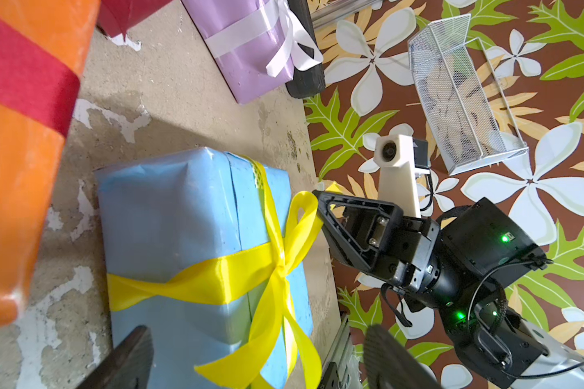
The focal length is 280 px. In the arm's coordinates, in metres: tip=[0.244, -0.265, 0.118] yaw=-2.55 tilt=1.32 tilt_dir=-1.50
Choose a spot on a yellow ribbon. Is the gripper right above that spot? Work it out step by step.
Yellow ribbon: pixel (222, 278)
Spot straight below the gripper: (71, 347)
Gap right in the image ≈ 0.010 m
Gap up in the image ≈ 0.024 m
Image right, in the arm's axes = (cos(yaw), sin(yaw)) = (cos(-2.55), sin(-2.55)) = (-0.830, -0.558)
Image up, in the arm's axes = (-sin(yaw), cos(yaw)) = (0.558, -0.830)
Move = gap right × image right + gap up × image up = 0.010 × (-0.830, -0.558) + 0.024 × (0.558, -0.830) = (0.005, -0.026) m
Goal = tip + move = (0.244, -0.265) + (0.005, -0.026) = (0.249, -0.291) m
Distance to move = √(0.005² + (-0.026)²) = 0.026 m
Lined up (within 0.02 m)? 0.026 ≥ 0.02, so no
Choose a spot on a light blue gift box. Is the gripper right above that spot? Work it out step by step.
Light blue gift box: pixel (181, 208)
Spot straight below the gripper: (71, 347)
Gap right in the image ≈ -0.008 m (measured in the arm's xy plane; from this camera angle, the point appears right of the landing spot)
Gap up in the image ≈ 0.052 m
Image right, in the arm's axes = (cos(yaw), sin(yaw)) = (cos(-2.55), sin(-2.55)) = (-0.830, -0.558)
Image up, in the arm's axes = (-sin(yaw), cos(yaw)) = (0.558, -0.830)
Move = gap right × image right + gap up × image up = -0.008 × (-0.830, -0.558) + 0.052 × (0.558, -0.830) = (0.036, -0.039) m
Goal = tip + move = (0.244, -0.265) + (0.036, -0.039) = (0.280, -0.304) m
Distance to move = √(0.036² + (-0.039)²) = 0.053 m
Lined up (within 0.02 m)? 0.053 ≥ 0.02, so no
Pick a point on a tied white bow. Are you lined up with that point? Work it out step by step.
Tied white bow: pixel (274, 12)
Spot straight below the gripper: (71, 347)
Gap right in the image ≈ 0.062 m
Gap up in the image ≈ 0.302 m
Image right, in the arm's axes = (cos(yaw), sin(yaw)) = (cos(-2.55), sin(-2.55)) = (-0.830, -0.558)
Image up, in the arm's axes = (-sin(yaw), cos(yaw)) = (0.558, -0.830)
Move = gap right × image right + gap up × image up = 0.062 × (-0.830, -0.558) + 0.302 × (0.558, -0.830) = (0.117, -0.285) m
Goal = tip + move = (0.244, -0.265) + (0.117, -0.285) = (0.361, -0.550) m
Distance to move = √(0.117² + (-0.285)²) = 0.308 m
Lined up (within 0.02 m)? 0.308 ≥ 0.02, so no
